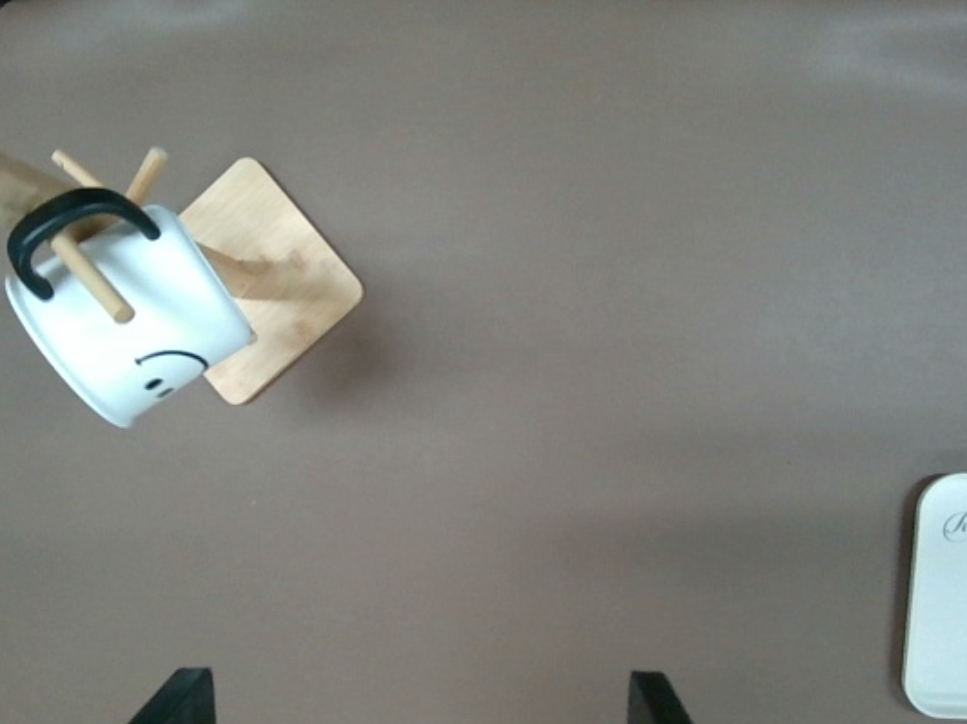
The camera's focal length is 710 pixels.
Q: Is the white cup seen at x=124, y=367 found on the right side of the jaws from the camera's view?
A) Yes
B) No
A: B
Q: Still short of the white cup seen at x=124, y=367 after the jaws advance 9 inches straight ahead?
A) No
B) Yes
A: A
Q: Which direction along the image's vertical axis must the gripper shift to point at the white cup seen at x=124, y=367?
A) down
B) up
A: B
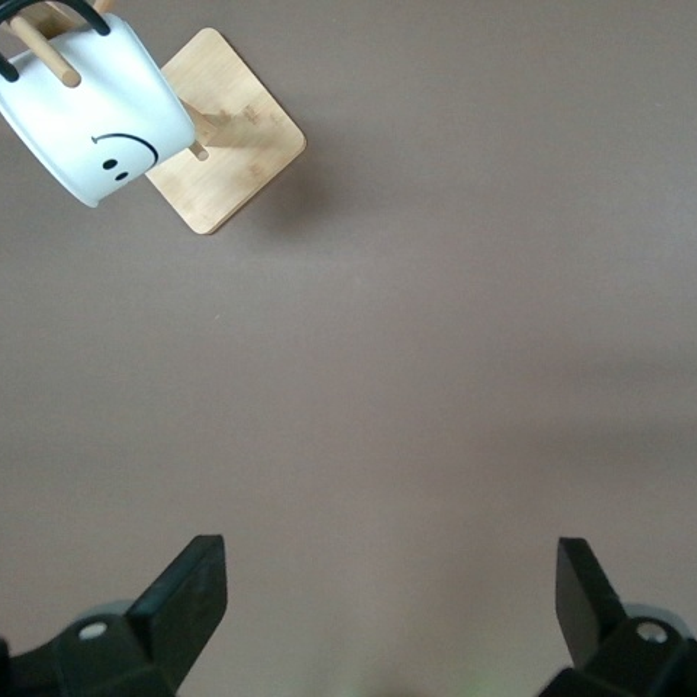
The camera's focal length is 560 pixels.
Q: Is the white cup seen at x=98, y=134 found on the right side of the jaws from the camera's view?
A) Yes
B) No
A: B
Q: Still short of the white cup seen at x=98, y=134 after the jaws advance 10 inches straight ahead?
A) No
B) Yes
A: A
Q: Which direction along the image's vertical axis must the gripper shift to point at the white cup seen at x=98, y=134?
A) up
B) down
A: A
